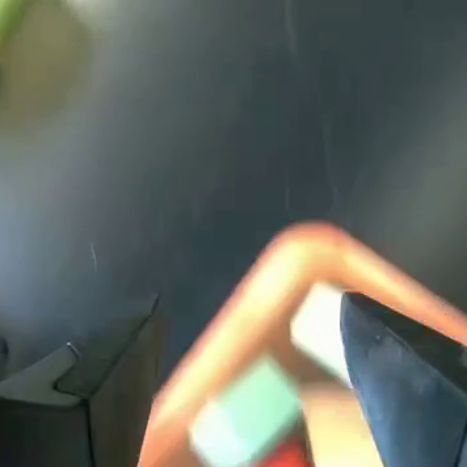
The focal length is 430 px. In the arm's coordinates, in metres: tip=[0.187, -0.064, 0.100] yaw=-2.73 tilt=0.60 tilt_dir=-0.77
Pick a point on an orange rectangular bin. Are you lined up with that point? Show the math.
Orange rectangular bin: pixel (320, 249)
Where the gripper would land if lowered straight down: (293, 319)
Offset right in the picture ≈ 0.016 m
Offset up in the picture ≈ 0.034 m
Picture right, in the arm's axes = (cos(yaw), sin(yaw)) = (cos(-2.73), sin(-2.73)) = (-0.916, -0.400)
Picture up, in the arm's axes = (-sin(yaw), cos(yaw)) = (0.400, -0.916)
Move = offset right × picture right + offset up × picture up = 0.016 × (-0.916, -0.400) + 0.034 × (0.400, -0.916) = (-0.001, -0.038) m
New position = tip + move = (0.187, -0.064) + (-0.001, -0.038) = (0.186, -0.102) m
Length of the move = √((-0.001)² + (-0.038)²) = 0.038 m
Lined up (within 0.02 m)? 0.038 ≥ 0.02, so no
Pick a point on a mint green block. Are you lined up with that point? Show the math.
Mint green block: pixel (247, 407)
Where the gripper would land if lowered straight down: (293, 319)
Offset right in the picture ≈ -0.024 m
Offset up in the picture ≈ -0.042 m
Picture right, in the arm's axes = (cos(yaw), sin(yaw)) = (cos(-2.73), sin(-2.73)) = (-0.916, -0.400)
Picture up, in the arm's axes = (-sin(yaw), cos(yaw)) = (0.400, -0.916)
Move = offset right × picture right + offset up × picture up = -0.024 × (-0.916, -0.400) + (-0.042) × (0.400, -0.916) = (0.005, 0.048) m
New position = tip + move = (0.187, -0.064) + (0.005, 0.048) = (0.192, -0.016) m
Length of the move = √(0.005² + 0.048²) = 0.048 m
Lined up (within 0.02 m)? 0.048 ≥ 0.02, so no
